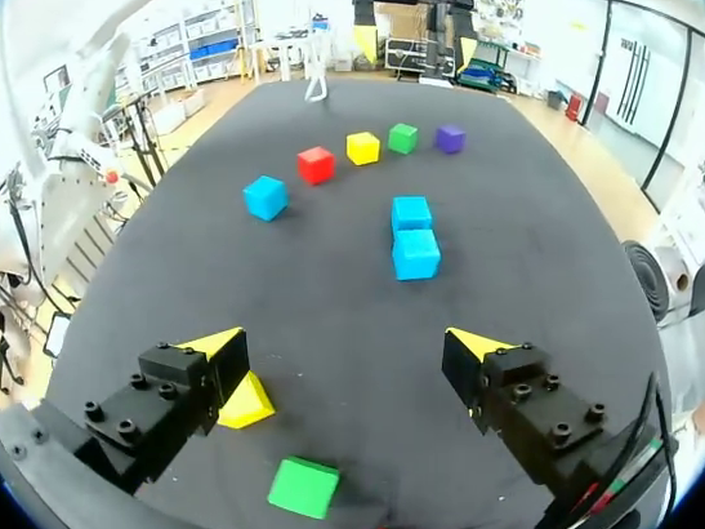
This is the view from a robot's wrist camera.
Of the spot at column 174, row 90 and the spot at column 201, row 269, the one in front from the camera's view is the spot at column 201, row 269.
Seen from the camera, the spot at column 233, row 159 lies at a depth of 13.4 inches.
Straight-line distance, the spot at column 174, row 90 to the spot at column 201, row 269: 202.1 inches.
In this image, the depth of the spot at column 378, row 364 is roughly 7.1 inches.
